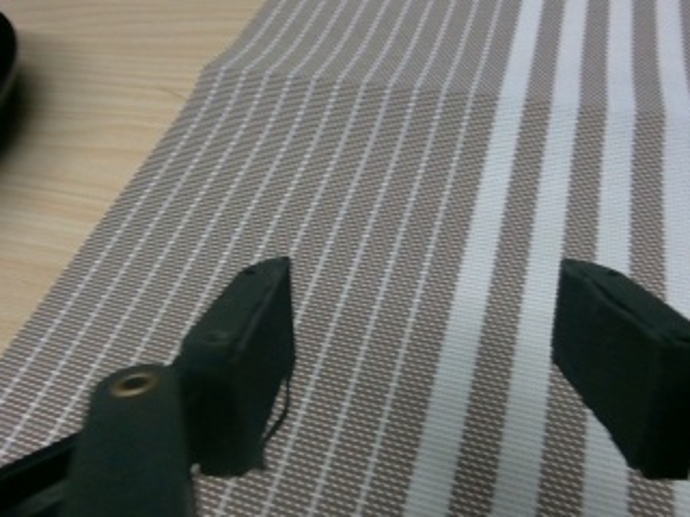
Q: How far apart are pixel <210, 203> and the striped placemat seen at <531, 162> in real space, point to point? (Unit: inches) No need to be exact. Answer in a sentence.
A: A string stretched from pixel <210, 203> to the striped placemat seen at <531, 162> would measure 5 inches.
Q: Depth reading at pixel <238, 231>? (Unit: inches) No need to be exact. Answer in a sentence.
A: The z-distance from the camera to pixel <238, 231> is 8 inches.
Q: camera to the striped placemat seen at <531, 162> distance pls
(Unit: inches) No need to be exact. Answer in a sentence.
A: The striped placemat seen at <531, 162> sits 7 inches from the camera.
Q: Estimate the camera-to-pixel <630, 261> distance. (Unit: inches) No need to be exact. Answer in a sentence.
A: Along the camera's viewing axis, pixel <630, 261> is 6 inches out.
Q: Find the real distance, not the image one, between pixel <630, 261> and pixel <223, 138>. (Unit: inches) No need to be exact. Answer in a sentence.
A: The distance separating pixel <630, 261> and pixel <223, 138> is roughly 7 inches.
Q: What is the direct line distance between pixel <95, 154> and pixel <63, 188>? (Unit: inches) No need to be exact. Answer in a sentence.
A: Measured in 3D, the distance from pixel <95, 154> to pixel <63, 188> is 1 inch.
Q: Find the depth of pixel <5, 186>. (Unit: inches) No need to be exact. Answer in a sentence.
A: From the lens, pixel <5, 186> is about 9 inches away.
